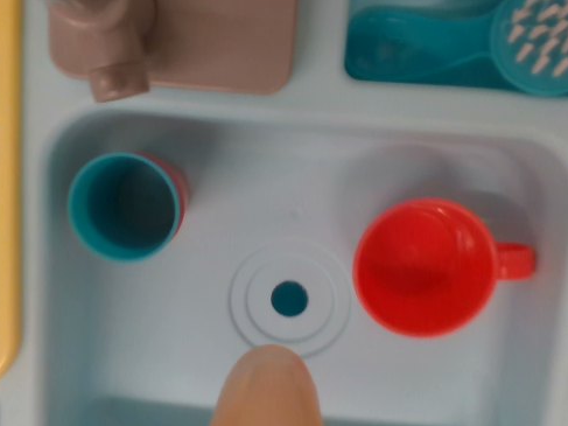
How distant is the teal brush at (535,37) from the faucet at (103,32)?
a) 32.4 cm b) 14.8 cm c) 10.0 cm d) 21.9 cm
b)
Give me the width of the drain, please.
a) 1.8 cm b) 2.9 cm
a)
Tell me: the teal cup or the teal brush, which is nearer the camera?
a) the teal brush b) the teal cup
a)
